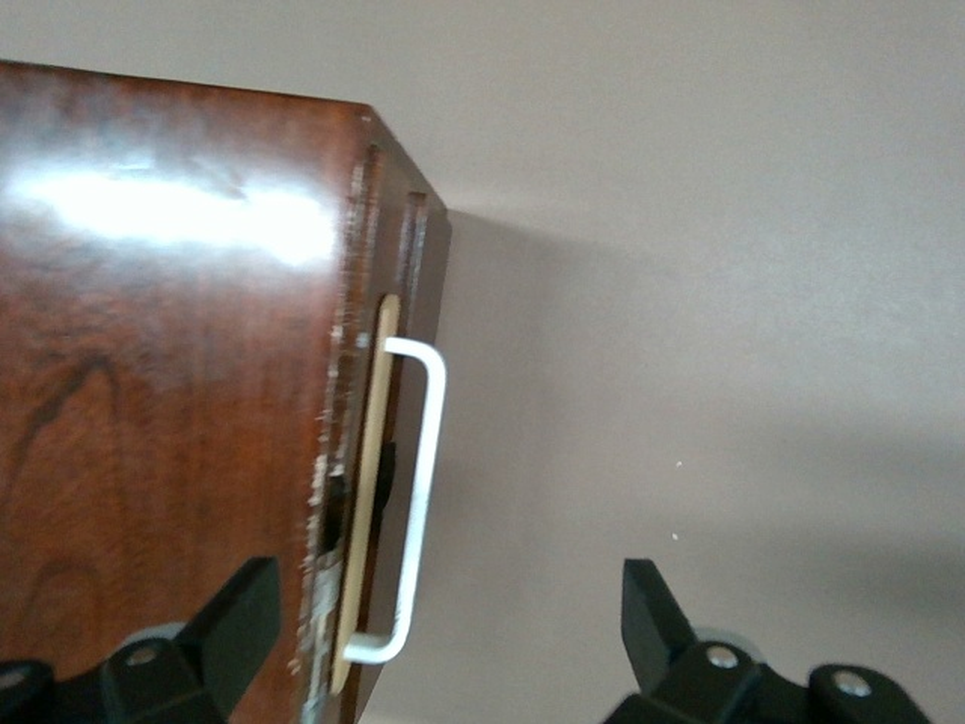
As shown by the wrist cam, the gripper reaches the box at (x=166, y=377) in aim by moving up.
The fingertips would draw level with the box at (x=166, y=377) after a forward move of 7.8 centimeters.
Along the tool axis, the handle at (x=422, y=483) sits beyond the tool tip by 12.3 centimeters.
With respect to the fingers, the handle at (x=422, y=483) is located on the left.
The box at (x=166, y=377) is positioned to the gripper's left.
